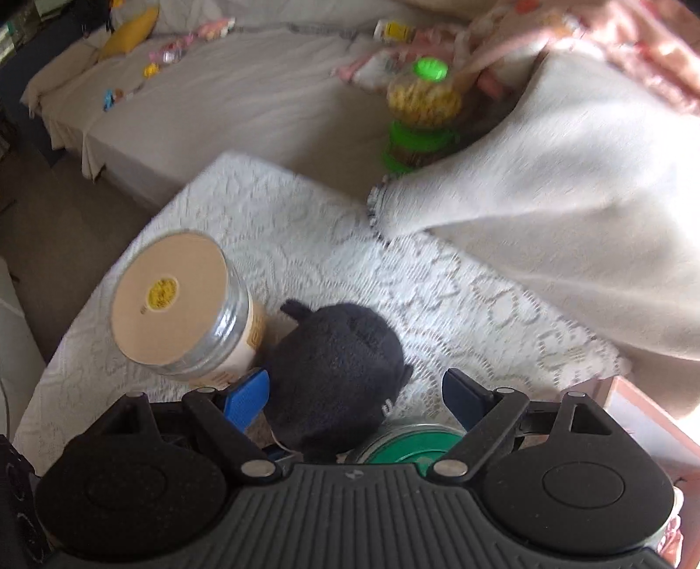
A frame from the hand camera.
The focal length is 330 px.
<question>Compare the depth of the spot at (462, 395) and the black plush toy. Which is farther? If something is missing from the image, reply "skip".</question>
<answer>the black plush toy</answer>
<question>Where in the image can you see a green-capped container? If something is missing from the image, reply "skip".</question>
<answer>(419, 114)</answer>
<question>The green-lidded jar @ (411, 446) — depth? Roughly is fine. Write numbers in words. If something is missing from the image, reply "skip".</question>
<answer>five inches</answer>
